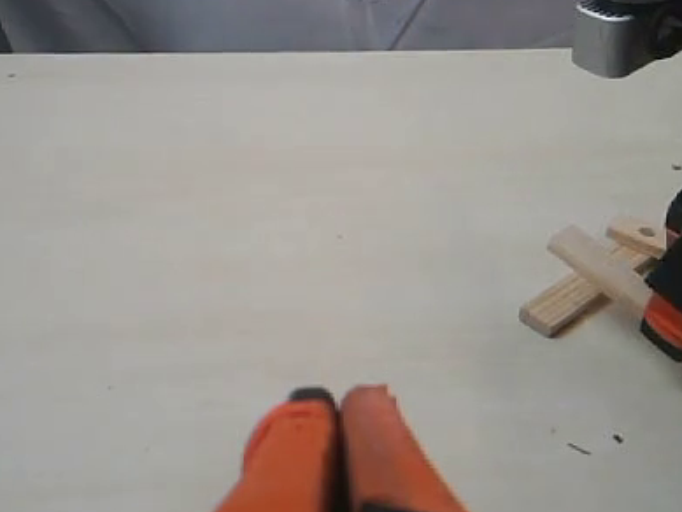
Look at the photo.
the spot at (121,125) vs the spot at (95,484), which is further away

the spot at (121,125)

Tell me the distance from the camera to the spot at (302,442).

9.8 cm

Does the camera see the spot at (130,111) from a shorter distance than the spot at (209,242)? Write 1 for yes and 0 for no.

0

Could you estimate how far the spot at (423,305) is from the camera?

42.5 cm

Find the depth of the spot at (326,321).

41.3 cm

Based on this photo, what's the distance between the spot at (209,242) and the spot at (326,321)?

8.9 cm

